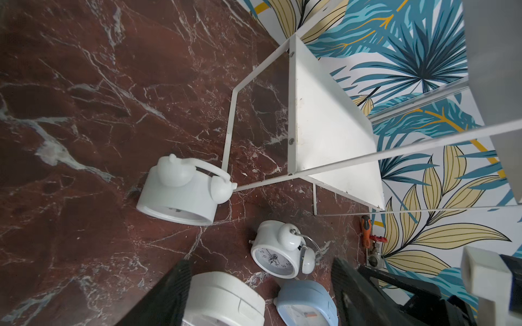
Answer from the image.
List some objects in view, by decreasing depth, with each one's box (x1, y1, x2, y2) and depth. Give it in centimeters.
- blue alarm clock: [274, 280, 338, 326]; 28.9 cm
- white alarm clock: [251, 220, 322, 279]; 26.9 cm
- white twin bell alarm clock: [136, 154, 237, 225]; 18.9 cm
- white alarm clock: [183, 272, 265, 326]; 18.9 cm

